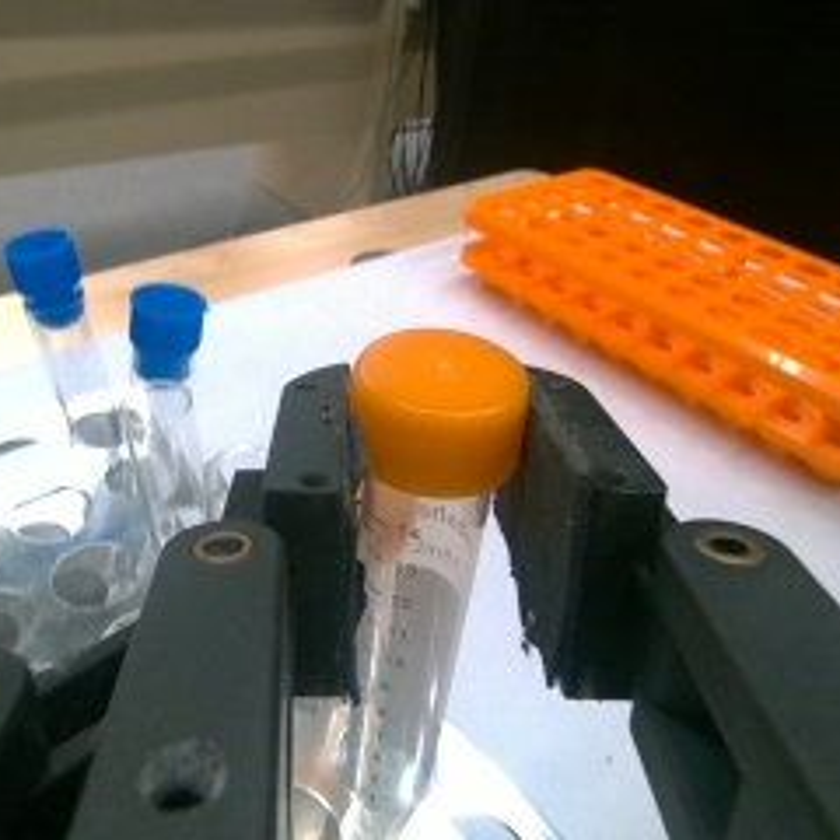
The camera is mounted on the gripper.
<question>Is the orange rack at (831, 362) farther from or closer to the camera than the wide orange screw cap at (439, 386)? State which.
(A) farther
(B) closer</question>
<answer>(A)</answer>
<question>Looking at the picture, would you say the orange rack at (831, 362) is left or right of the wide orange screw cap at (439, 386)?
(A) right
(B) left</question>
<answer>(A)</answer>
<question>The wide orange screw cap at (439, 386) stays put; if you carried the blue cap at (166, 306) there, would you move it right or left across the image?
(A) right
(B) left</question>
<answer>(A)</answer>
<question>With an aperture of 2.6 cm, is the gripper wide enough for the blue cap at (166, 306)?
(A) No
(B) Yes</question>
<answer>(B)</answer>
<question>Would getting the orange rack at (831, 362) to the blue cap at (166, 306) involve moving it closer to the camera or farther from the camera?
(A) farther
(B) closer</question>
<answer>(B)</answer>
